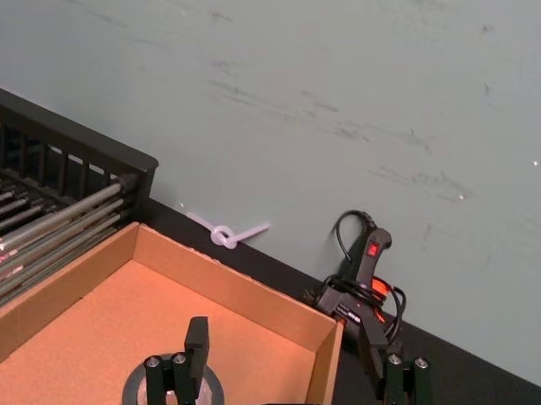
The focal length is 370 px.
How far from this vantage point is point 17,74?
1.511ft

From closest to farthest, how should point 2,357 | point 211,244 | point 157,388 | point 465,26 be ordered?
point 157,388 → point 2,357 → point 465,26 → point 211,244

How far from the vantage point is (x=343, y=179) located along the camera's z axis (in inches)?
14.46

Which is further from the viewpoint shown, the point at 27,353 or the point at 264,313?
the point at 264,313

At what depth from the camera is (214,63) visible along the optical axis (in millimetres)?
373

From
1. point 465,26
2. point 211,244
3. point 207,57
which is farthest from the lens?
point 211,244

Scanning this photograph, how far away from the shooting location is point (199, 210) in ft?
1.433

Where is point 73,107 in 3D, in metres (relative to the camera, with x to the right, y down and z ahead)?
(-0.236, -0.114, 0.449)

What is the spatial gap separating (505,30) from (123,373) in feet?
1.227

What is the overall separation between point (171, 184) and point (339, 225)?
0.653 ft

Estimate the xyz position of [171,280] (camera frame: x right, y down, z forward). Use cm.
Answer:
(-9.1, 7.1, 33.7)

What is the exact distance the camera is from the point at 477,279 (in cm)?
35.7

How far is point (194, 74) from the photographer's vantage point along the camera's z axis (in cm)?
38.4

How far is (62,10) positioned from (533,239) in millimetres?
530

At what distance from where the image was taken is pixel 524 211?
0.324 meters

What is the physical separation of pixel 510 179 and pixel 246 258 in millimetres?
262

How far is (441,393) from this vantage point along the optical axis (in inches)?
12.77

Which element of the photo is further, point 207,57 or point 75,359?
point 207,57

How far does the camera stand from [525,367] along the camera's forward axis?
37.3 cm

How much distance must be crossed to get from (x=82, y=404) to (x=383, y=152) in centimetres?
30.3

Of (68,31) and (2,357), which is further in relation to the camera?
(68,31)

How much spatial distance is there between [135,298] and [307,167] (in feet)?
0.657

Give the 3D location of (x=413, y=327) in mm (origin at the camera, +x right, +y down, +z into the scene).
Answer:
(154, 135, 394)
